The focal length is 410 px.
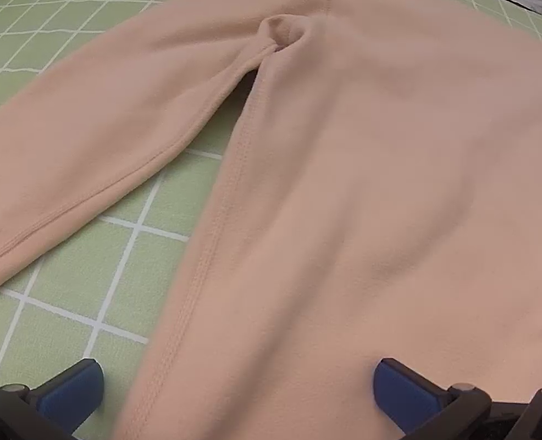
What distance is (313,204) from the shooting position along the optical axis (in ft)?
0.616

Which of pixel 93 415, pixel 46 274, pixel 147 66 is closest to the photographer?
pixel 93 415

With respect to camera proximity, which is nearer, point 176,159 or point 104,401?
point 104,401

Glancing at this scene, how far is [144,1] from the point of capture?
0.911 ft

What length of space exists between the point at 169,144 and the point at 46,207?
0.068 metres

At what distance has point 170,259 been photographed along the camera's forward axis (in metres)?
0.168

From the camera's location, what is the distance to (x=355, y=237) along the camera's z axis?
0.180 meters

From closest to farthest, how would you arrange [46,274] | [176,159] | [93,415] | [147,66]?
1. [93,415]
2. [46,274]
3. [176,159]
4. [147,66]

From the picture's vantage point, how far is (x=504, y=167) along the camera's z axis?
20.6 cm

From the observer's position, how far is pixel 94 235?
17.1 centimetres

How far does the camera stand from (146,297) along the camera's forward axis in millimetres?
159

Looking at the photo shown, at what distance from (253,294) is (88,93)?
0.508 feet

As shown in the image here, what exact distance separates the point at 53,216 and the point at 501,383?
214 mm

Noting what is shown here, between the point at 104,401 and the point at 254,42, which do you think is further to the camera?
the point at 254,42

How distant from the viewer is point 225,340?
151 mm

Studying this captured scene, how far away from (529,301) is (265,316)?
0.417 ft

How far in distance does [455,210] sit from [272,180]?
0.090 m

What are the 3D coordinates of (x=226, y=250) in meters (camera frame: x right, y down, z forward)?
(-0.019, 0.013, 0.171)

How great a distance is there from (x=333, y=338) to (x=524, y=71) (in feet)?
0.887

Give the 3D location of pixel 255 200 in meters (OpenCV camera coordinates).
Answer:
(-0.007, -0.009, 0.184)

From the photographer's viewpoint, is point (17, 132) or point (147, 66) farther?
point (147, 66)

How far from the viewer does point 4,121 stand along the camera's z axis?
0.204 m

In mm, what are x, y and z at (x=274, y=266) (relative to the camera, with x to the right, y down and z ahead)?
(1, 19, 170)
